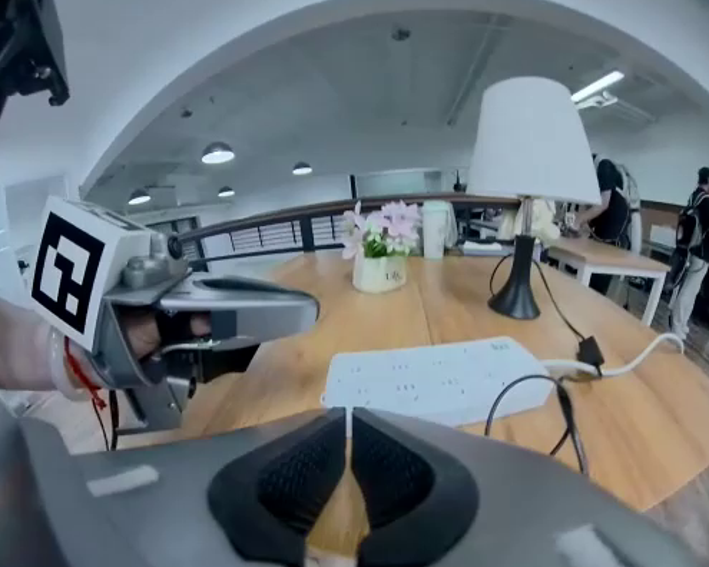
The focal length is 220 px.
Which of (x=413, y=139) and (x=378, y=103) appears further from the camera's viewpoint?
(x=413, y=139)

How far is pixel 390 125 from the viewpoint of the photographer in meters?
4.365

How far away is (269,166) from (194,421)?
6.357 meters

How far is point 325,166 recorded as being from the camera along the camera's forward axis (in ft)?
17.589

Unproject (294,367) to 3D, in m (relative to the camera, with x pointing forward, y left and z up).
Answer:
(0.261, 0.078, -0.108)

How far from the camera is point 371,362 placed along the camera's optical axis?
0.213m

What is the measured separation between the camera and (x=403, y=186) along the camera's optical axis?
5.687 meters

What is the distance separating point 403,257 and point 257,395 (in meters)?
0.385

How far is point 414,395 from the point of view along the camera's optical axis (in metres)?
0.167

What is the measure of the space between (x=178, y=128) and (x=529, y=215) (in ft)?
16.194

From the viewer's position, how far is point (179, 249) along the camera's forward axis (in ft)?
0.448

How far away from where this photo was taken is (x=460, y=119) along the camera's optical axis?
4.148 metres

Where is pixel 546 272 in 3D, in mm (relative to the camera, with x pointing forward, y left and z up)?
(516, -557, 42)

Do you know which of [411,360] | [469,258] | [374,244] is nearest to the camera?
[411,360]

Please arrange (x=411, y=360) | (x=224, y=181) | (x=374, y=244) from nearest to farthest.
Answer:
(x=411, y=360)
(x=374, y=244)
(x=224, y=181)

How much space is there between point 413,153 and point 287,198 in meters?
3.571

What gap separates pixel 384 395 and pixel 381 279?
30.9 centimetres

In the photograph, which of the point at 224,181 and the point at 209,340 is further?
the point at 224,181

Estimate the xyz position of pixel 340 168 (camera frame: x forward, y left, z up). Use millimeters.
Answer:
(5347, 359, 3012)

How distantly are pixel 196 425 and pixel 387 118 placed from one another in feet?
17.883

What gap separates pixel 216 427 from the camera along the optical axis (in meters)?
0.170

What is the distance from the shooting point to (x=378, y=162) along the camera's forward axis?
517.2 centimetres

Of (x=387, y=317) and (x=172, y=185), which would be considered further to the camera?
(x=172, y=185)
